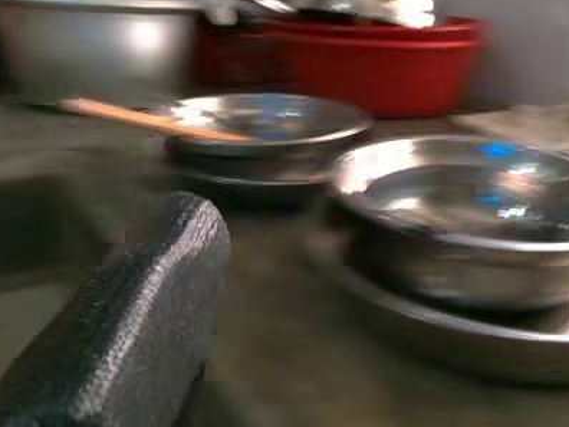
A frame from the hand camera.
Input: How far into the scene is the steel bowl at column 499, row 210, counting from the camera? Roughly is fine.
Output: 31 centimeters.
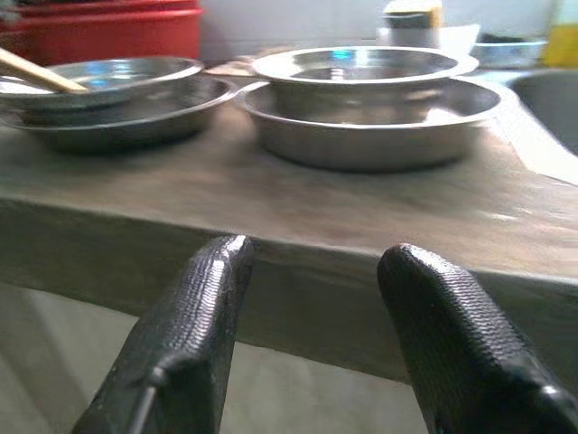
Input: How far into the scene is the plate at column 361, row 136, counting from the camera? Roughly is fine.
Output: 19 centimeters.
